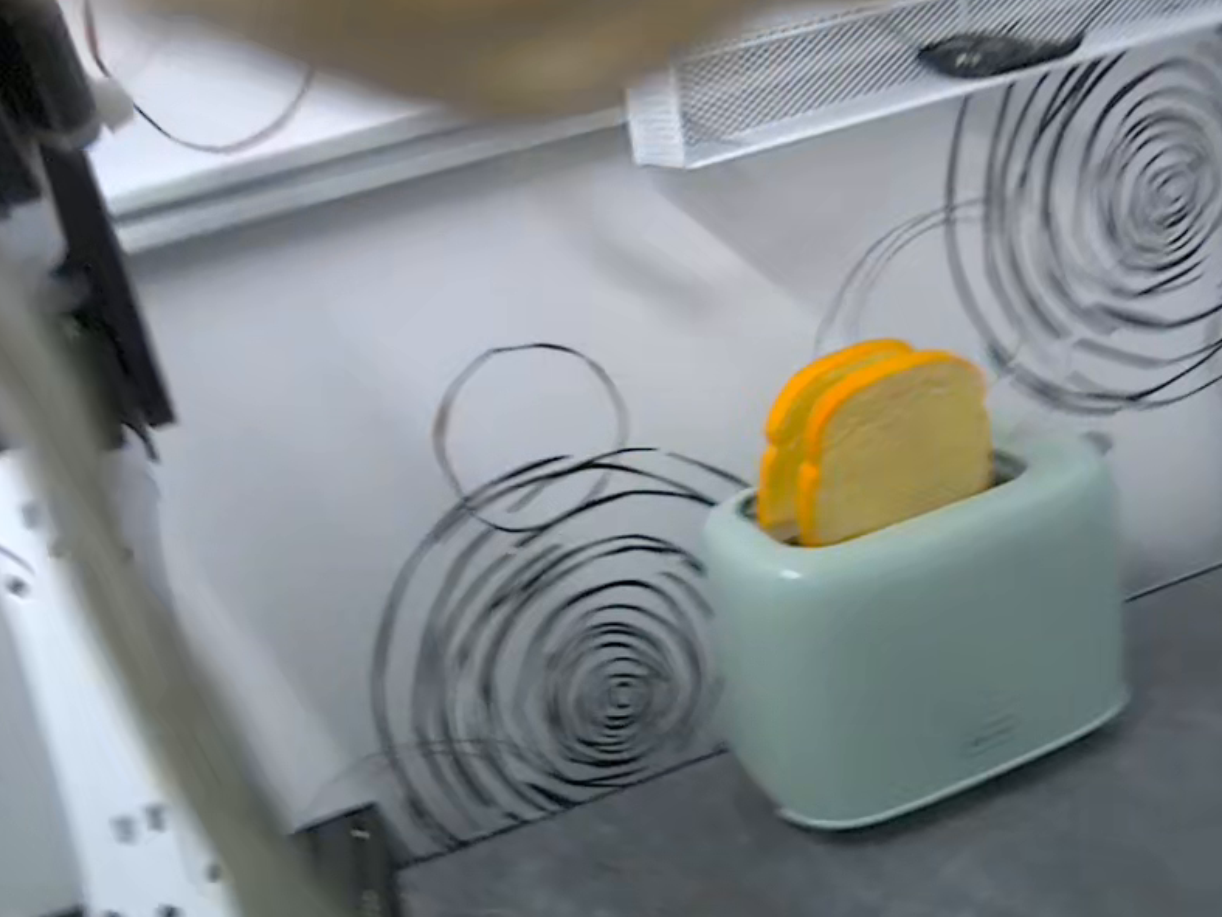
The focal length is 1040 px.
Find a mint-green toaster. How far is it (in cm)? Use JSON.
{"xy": [918, 655], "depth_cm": 54.3}
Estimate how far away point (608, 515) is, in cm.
69.5
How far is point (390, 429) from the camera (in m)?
0.643
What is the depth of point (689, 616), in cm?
73.0
